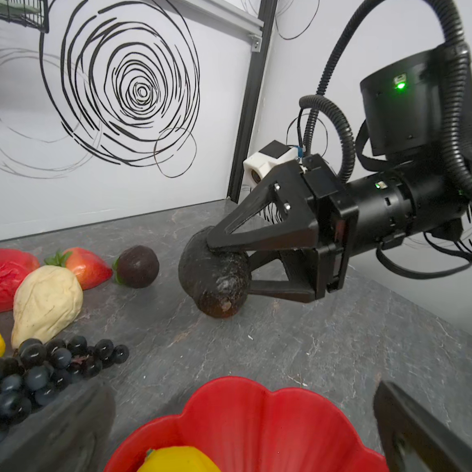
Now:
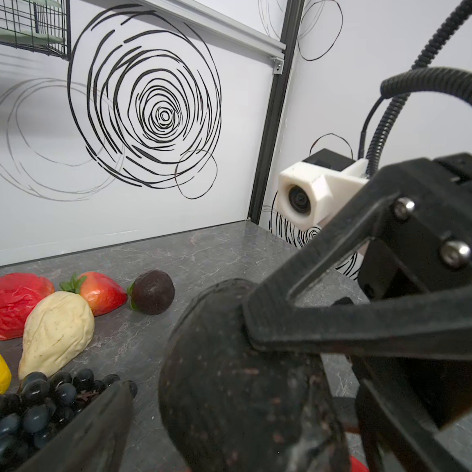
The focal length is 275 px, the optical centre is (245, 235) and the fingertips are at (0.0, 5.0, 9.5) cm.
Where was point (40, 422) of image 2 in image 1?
[41, 380]
